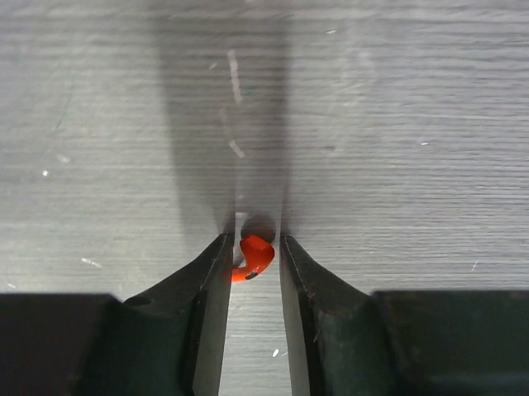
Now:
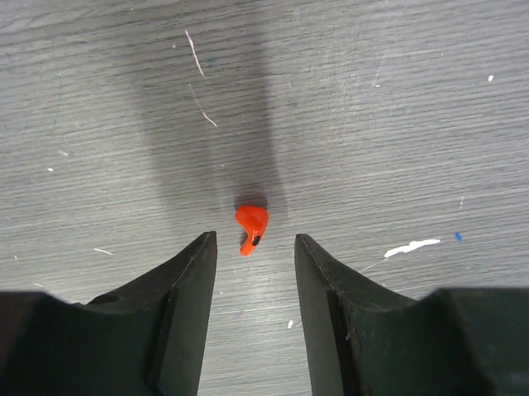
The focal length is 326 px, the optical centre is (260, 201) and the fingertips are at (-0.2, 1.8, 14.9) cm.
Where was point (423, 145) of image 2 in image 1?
[453, 207]
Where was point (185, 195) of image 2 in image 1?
[192, 220]
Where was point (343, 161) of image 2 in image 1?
[368, 211]
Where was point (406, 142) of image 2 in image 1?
[437, 202]
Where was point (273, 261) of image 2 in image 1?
[270, 294]
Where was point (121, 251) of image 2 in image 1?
[111, 264]
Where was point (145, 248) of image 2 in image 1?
[138, 265]
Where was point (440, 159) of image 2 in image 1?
[465, 223]
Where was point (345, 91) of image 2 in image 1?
[387, 144]
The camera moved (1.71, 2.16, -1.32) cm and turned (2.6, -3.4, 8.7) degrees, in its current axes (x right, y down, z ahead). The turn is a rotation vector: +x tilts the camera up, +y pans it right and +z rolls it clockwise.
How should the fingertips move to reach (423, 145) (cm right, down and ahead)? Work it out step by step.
In image 1: (453, 207)
Lens distortion: small
Without the rotation = (453, 207) rotated by (-2.6, 3.4, -8.7) degrees = (480, 190)
Shift in x = 480 - 423 = 57 px
Pixels from centre = 480 - 260 = 220 px
Depth = (focal length * move right - pixels from centre * move ahead) / shift = (326 * 1.71 - 220 * (-1.32)) / 57 = (557.46 - (-290.4)) / 57 = 847.86 / 57 = 14.9 cm
Right of the camera: about 7.6 cm
Down from the camera: about -2.6 cm
Offset = (right, down, depth) - fingertips = (7.6, -2.6, 14.9) - (-0.2, 1.8, 14.9) = (7.8, -4.4, 0.0) cm
Would closing now pinch that exact spot? no
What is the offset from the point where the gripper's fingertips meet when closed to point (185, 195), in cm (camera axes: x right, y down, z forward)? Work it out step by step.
In image 1: (192, 220)
Lens distortion: small
Without the rotation = (192, 220) rotated by (-2.6, 3.4, -8.7) degrees = (216, 243)
Shift in y = 243 - 195 = 48 px
Pixels from centre = 243 - 201 = 42 px
Depth = (focal length * move down - pixels from centre * move ahead) / shift = (326 * 2.16 - 42 * (-1.32)) / 48 = (704.16 - (-55.44)) / 48 = 759.6 / 48 = 15.8 cm
Right of the camera = (x - centre x) * depth / focal length = (185 - 260) * 15.8 / 326 = -3.6 cm
Down from the camera = (y - centre y) * depth / focal length = (195 - 201) * 15.8 / 326 = -0.3 cm
Offset = (right, down, depth) - fingertips = (-3.6, -0.3, 15.8) - (-0.2, 1.8, 14.9) = (-3.4, -2.1, 0.9) cm
Would closing now pinch that exact spot? no
